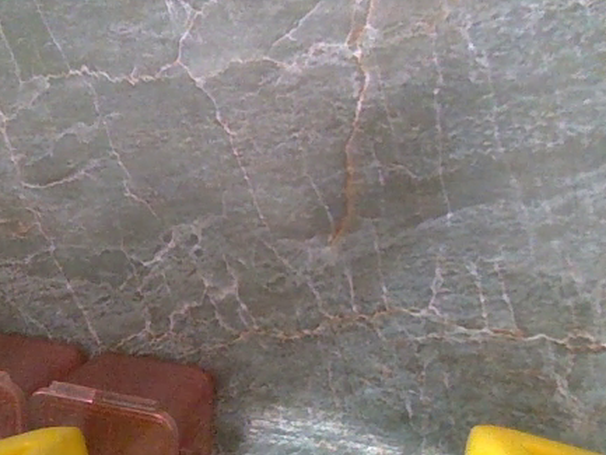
I'd like the distance from the camera to the spot at <219, 44>. Use a full sentence. Answer: Seen from the camera, the spot at <219, 44> lies at a depth of 98 mm.
I'd like the distance from the camera to the spot at <20, 203>. Use a full sentence. Answer: Seen from the camera, the spot at <20, 203> lies at a depth of 110 mm.
I'd like the distance from the camera to the spot at <38, 406>. Use a full sentence. Answer: Seen from the camera, the spot at <38, 406> lies at a depth of 91 mm.
I'd like the distance from the camera to the spot at <599, 354>. Use a full sentence. Answer: Seen from the camera, the spot at <599, 354> lies at a depth of 95 mm.
I'd like the distance from the camera to the spot at <385, 65>. Use a full sentence. Answer: Seen from the camera, the spot at <385, 65> lies at a depth of 94 mm.
